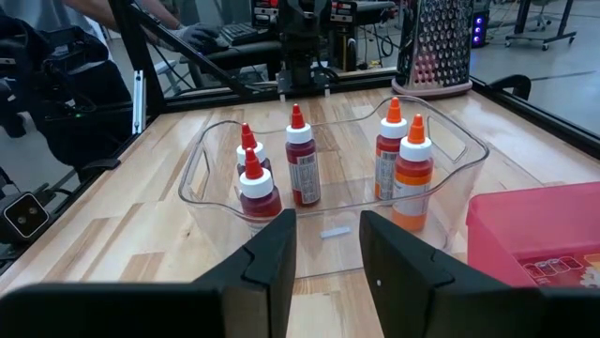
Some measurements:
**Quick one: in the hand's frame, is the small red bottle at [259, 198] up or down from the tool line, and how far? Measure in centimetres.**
down by 5.6

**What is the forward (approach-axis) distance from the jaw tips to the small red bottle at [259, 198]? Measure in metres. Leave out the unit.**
0.134

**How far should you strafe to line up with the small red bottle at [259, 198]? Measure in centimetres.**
left by 4.5

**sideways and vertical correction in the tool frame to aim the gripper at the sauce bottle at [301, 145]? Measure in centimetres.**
left by 1.0, then down by 3.3

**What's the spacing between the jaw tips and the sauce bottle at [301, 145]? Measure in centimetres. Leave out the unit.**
21.7

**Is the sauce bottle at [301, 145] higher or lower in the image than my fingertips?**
higher

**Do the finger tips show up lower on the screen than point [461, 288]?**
no

